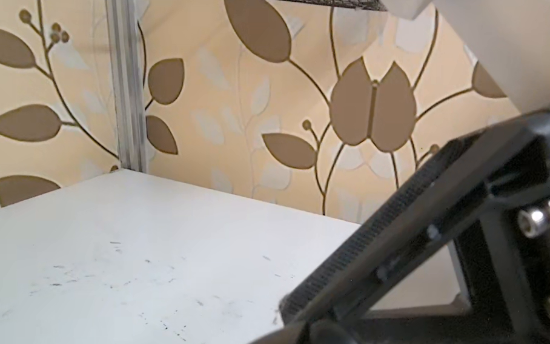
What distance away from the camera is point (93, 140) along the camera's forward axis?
2.756 feet

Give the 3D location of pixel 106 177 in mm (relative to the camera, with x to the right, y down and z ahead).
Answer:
(-284, 16, 813)

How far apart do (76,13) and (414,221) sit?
0.812 meters

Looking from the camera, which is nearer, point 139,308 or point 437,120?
point 139,308

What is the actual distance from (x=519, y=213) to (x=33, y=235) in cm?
63.4

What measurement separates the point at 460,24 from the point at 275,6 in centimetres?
63.8

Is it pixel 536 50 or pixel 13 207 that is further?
pixel 13 207

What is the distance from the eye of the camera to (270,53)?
2.456 feet

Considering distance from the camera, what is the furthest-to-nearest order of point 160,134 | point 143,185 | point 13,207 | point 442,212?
point 160,134 → point 143,185 → point 13,207 → point 442,212

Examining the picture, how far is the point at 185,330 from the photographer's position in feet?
1.379

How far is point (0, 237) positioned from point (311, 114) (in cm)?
46.3

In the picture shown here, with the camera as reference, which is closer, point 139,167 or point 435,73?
point 435,73

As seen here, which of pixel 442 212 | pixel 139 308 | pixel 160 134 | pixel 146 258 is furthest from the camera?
pixel 160 134

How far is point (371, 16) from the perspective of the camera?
0.653 metres

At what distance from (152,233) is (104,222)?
0.076m

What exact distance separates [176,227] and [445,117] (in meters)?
0.444

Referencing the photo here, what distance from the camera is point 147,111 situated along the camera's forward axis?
2.942ft

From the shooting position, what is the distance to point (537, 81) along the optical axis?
4.26 inches

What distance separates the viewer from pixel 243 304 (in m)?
0.459

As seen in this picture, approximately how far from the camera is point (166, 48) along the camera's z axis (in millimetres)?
841

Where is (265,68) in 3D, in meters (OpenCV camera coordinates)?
(-0.007, -0.167, 0.759)

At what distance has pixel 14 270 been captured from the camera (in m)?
0.522

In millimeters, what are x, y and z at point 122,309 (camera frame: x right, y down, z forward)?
(-150, 135, 453)
